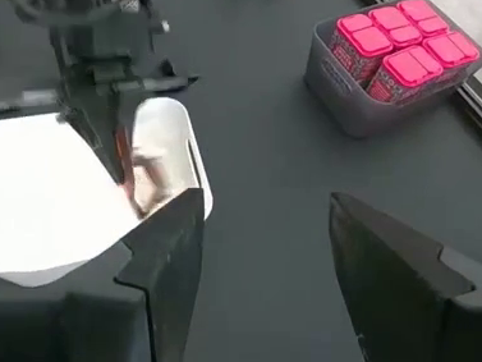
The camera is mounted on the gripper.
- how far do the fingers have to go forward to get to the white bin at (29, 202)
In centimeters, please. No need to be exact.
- Depth-wise, along the approach, the white bin at (29, 202) lies in front of the fingers by 26 cm.
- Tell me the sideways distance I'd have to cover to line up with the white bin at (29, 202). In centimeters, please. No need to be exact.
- Relative to the jaws, the side-to-side position of the white bin at (29, 202) is 21 cm left.
